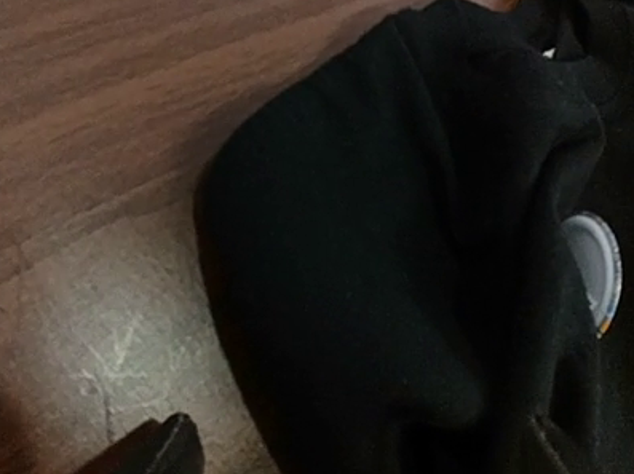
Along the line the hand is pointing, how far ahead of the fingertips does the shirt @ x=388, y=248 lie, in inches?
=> Approx. 2.4 in.
